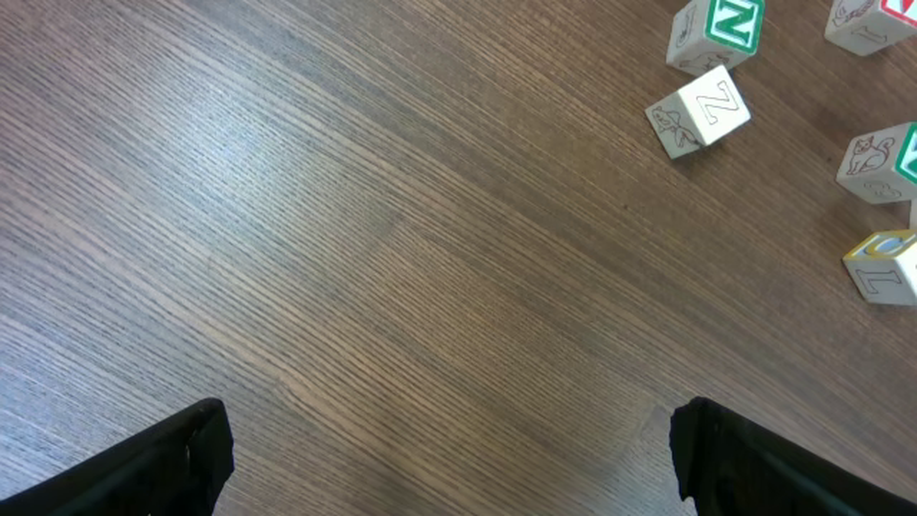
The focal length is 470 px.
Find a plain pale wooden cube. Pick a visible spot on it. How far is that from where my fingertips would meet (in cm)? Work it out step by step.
Where the fingertips would meet: at (456, 423), depth ≈ 9.5 cm
Plain pale wooden cube: at (702, 112), depth ≈ 22.4 cm
Forward = object depth − fingertip depth = 22.4 − 9.5 = 12.9 cm
Right of the fingertips ≈ 11.8 cm
Down from the fingertips ≈ -10.5 cm
Distance = √(forward² + right² + down²) = √(12.9² + 11.8² + (-10.5)²) = 20.4 cm
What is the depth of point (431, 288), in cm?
22.7
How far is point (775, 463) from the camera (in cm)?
6.8
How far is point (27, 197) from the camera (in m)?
0.198
